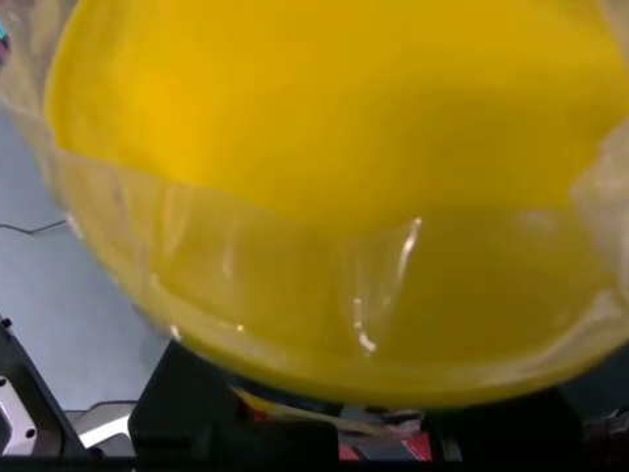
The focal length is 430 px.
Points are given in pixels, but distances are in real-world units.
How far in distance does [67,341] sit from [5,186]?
2.146 ft

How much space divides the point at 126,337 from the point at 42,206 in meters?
0.587

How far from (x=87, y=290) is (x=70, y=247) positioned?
178mm

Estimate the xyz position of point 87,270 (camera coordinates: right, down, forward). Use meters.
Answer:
(-0.741, 0.114, 1.371)

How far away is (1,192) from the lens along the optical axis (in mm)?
1488

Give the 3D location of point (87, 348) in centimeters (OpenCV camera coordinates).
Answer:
(-68.2, 33.7, 126.2)

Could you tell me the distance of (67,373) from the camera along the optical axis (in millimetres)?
1229

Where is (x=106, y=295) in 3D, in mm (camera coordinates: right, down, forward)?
(-656, 189, 1333)

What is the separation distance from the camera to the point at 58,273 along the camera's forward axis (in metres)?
1.377

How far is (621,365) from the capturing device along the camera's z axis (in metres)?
0.276

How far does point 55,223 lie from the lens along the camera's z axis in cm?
142.0

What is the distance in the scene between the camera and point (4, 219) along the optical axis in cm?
143.8

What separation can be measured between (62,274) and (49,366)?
29.7 cm

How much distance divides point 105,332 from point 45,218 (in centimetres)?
48.2

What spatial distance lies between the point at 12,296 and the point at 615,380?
1578mm

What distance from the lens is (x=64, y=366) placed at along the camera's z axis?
1.238 m

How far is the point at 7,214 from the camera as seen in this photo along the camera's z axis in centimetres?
144.9

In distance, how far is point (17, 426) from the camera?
376mm
